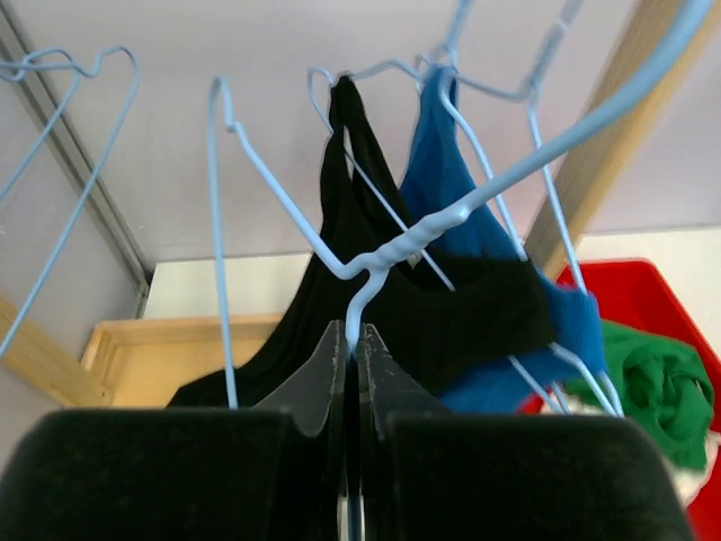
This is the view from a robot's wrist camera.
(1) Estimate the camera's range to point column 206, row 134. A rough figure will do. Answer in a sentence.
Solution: Looking through the camera, point column 206, row 134 is about 61 cm away.
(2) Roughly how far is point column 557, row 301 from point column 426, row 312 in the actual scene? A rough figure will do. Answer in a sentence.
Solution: In the real scene, point column 557, row 301 and point column 426, row 312 are separated by 10 cm, point to point.
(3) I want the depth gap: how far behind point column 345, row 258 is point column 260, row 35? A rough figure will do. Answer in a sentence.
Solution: Along the optical axis, point column 260, row 35 is offset behind point column 345, row 258 by 10 cm.
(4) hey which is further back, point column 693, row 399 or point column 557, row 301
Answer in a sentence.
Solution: Of the pair point column 693, row 399 and point column 557, row 301, the one farther out is point column 693, row 399.
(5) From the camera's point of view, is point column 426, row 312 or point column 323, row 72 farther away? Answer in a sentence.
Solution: Comparing point column 426, row 312 and point column 323, row 72, the more distant object is point column 323, row 72.
